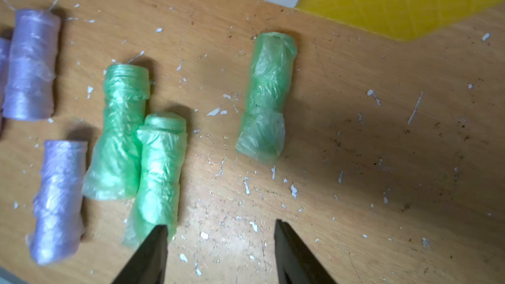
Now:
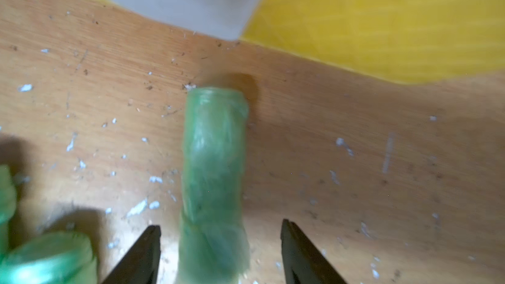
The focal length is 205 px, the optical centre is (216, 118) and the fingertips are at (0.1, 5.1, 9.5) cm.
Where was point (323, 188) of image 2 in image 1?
[349, 125]
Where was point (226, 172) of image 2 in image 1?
[277, 85]
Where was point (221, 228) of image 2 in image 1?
[268, 119]
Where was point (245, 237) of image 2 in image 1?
[285, 130]
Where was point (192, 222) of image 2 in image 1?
[250, 115]
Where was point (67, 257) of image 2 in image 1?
[176, 121]
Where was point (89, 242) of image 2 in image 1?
[185, 122]
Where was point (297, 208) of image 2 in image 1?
[325, 135]
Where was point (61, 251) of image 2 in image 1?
[173, 118]
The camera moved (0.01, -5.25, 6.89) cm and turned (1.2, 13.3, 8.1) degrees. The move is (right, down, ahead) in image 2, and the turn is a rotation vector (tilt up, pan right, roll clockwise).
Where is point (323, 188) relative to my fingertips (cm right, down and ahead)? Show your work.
Same point in image 1: (349, 125)
Lens distortion: small
Corrected for the turn = (349, 125) rotated by (-1.2, -13.3, -8.1) degrees = (289, 115)
Disparity in y = 115 - 188 = -73 px
Pixels from centre = 115 - 118 = -3 px
Depth = (focal length * move down - pixels from centre * move ahead) / disparity = (205 * (-5.25) - (-3) * 6.89) / (-73) = (-1076.25 - (-20.67)) / (-73) = -1055.58 / (-73) = 14.5 cm
Right of the camera ~ 7.6 cm
Down from the camera ~ 4.6 cm
Offset = (right, down, depth) - fingertips = (7.6, 4.6, 14.5) - (0.1, 5.1, 9.5) = (7.5, -0.5, 5.0) cm
Between the fingers? no
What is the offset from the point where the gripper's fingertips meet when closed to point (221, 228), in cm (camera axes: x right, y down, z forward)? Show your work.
Same point in image 1: (268, 119)
Lens distortion: small
Corrected for the turn = (268, 119) rotated by (-1.2, -13.3, -8.1) degrees = (219, 119)
Disparity in y = 119 - 228 = -109 px
Pixels from centre = 119 - 118 = 1 px
Depth = (focal length * move down - pixels from centre * move ahead) / disparity = (205 * (-5.25) - 1 * 6.89) / (-109) = (-1076.25 - 6.89) / (-109) = -1083.14 / (-109) = 9.9 cm
Right of the camera ~ 0.2 cm
Down from the camera ~ 5.0 cm
Offset = (right, down, depth) - fingertips = (0.2, 5.0, 9.9) - (0.1, 5.1, 9.5) = (0.1, -0.1, 0.4) cm
Between the fingers? yes
